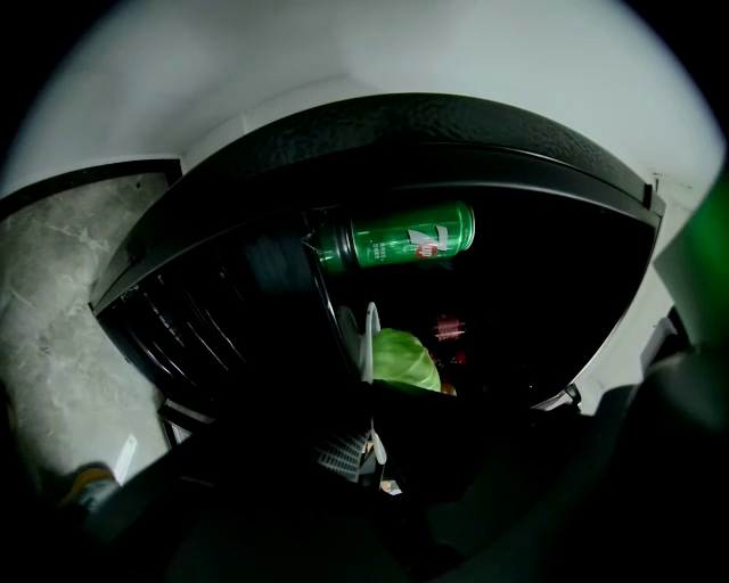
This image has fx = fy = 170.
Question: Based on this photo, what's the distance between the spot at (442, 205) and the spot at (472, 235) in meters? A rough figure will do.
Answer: 0.04

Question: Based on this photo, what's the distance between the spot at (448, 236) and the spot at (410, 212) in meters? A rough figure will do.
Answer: 0.04

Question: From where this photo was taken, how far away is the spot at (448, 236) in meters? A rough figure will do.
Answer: 0.13

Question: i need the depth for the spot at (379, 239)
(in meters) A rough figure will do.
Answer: 0.13

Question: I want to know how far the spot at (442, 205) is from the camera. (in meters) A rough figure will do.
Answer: 0.12

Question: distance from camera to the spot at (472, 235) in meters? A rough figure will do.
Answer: 0.13

